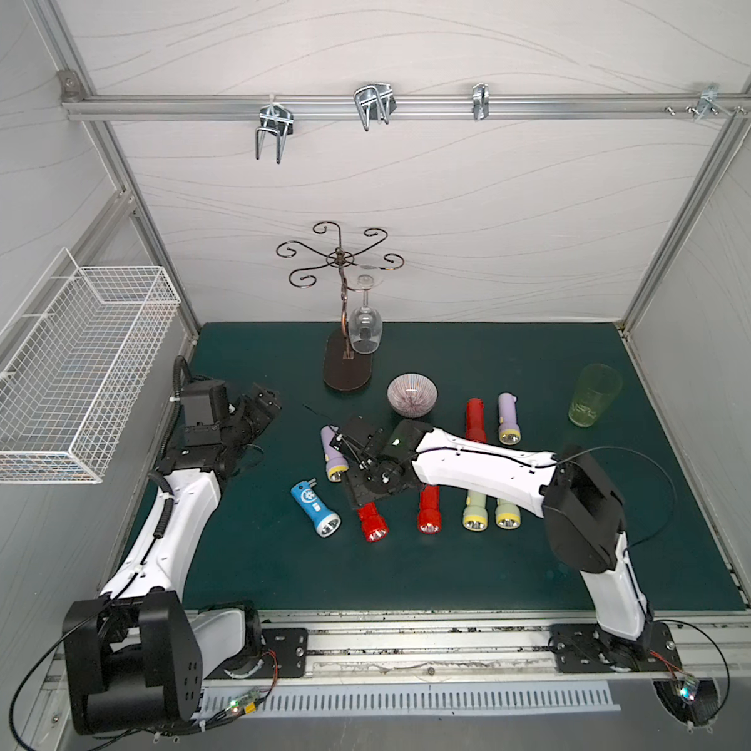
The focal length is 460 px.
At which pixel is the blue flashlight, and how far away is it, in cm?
(325, 523), 85.4 cm
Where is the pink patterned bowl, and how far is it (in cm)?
(413, 392), 107.4 cm
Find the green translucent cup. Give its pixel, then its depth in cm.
(599, 382), 98.4 cm
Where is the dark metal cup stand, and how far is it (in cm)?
(345, 261), 91.9 cm
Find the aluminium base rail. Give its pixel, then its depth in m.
(720, 651), 0.687 m
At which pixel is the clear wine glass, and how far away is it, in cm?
(364, 326), 95.0 cm
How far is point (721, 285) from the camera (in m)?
0.933
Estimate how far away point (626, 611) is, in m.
0.601
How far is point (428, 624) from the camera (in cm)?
78.6
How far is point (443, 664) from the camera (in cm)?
74.4
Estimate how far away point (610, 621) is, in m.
0.634
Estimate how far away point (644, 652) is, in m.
0.642
